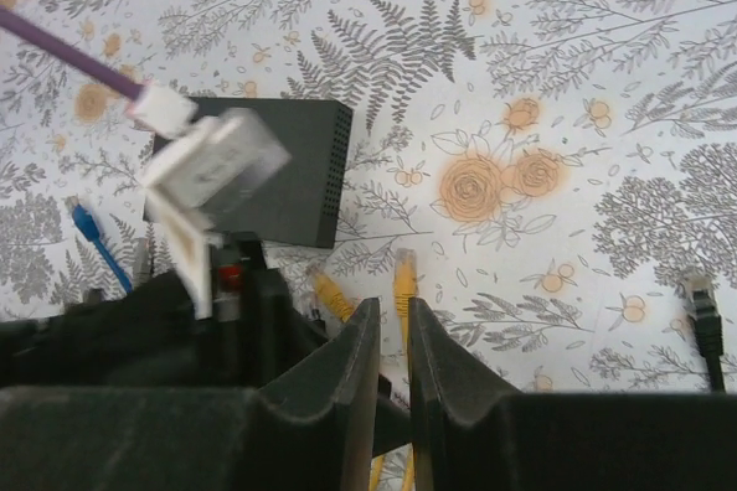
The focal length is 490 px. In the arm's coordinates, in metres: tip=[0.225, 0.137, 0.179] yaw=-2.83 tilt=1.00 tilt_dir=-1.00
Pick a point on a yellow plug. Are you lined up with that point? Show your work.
Yellow plug: pixel (329, 293)
Where the gripper would land if it went straight down: (494, 298)
Gap right in the picture: about -0.114 m
Gap up in the picture: about 0.002 m
Picture right, in the arm's axes = (cos(yaw), sin(yaw)) = (cos(-2.83), sin(-2.83)) = (-0.952, -0.307)
Picture up, in the arm's axes = (-sin(yaw), cos(yaw)) = (0.307, -0.952)
Move = gap right * picture right + gap up * picture up = -0.114 * (-0.952, -0.307) + 0.002 * (0.307, -0.952) = (0.109, 0.033) m
New position = tip + move = (0.225, 0.137) + (0.109, 0.033) = (0.334, 0.170) m
Length of the move = sqrt(0.109^2 + 0.033^2) = 0.114 m
Lined up (within 0.02 m)? 0.114 >= 0.02, so no
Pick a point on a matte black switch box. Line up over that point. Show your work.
Matte black switch box: pixel (293, 211)
Where the gripper would land if it went straight down: (494, 298)
Gap right in the picture: about -0.130 m
Gap up in the picture: about 0.058 m
Picture right, in the arm's axes = (cos(yaw), sin(yaw)) = (cos(-2.83), sin(-2.83)) = (-0.952, -0.307)
Picture up, in the arm's axes = (-sin(yaw), cos(yaw)) = (0.307, -0.952)
Move = gap right * picture right + gap up * picture up = -0.130 * (-0.952, -0.307) + 0.058 * (0.307, -0.952) = (0.142, -0.015) m
New position = tip + move = (0.225, 0.137) + (0.142, -0.015) = (0.367, 0.122) m
Length of the move = sqrt(0.142^2 + (-0.015)^2) = 0.143 m
Lined up before moving (within 0.02 m)? 0.143 >= 0.02, so no
